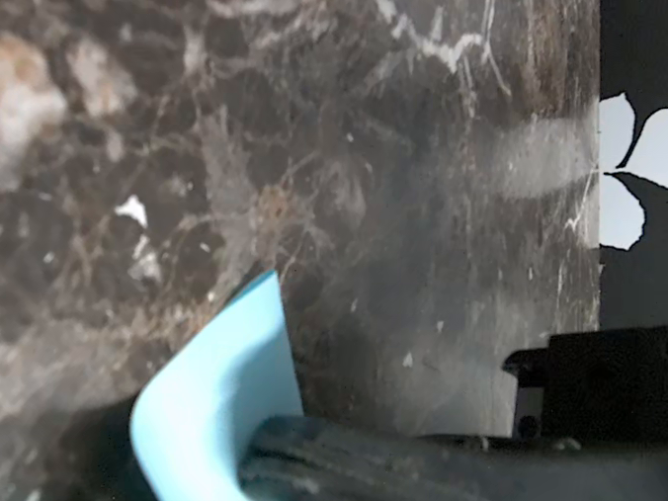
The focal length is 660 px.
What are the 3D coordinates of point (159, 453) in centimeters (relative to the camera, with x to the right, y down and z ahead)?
(-2.4, 2.5, 8.6)

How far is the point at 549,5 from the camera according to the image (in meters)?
0.369

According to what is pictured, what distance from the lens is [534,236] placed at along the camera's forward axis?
0.351 meters

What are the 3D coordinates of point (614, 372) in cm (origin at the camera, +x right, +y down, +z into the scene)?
(5.6, 2.4, 14.8)

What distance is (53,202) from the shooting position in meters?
0.072

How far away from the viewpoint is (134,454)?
0.278 feet

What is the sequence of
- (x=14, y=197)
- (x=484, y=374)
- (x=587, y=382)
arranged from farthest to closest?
(x=484, y=374) → (x=587, y=382) → (x=14, y=197)

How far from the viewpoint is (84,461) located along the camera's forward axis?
77 mm

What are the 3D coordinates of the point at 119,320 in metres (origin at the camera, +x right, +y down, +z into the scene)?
(-0.028, 0.008, 0.082)

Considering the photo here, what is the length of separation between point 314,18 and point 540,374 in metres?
0.092

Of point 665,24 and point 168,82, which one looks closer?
point 168,82

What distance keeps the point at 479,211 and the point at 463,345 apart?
0.045 meters

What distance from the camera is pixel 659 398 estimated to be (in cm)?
13.7

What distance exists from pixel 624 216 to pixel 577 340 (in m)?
0.596

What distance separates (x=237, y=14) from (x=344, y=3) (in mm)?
42

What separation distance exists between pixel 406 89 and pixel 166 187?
10.1 centimetres

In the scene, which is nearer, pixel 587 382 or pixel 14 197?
pixel 14 197

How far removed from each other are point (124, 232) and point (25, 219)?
1.5 centimetres

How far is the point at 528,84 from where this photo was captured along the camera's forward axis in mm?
327

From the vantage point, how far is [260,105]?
11.2cm

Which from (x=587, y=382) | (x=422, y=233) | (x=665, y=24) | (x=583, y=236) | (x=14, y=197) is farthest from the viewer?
(x=665, y=24)

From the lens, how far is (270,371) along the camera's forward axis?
0.362 ft

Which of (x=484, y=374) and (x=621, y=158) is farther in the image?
(x=621, y=158)
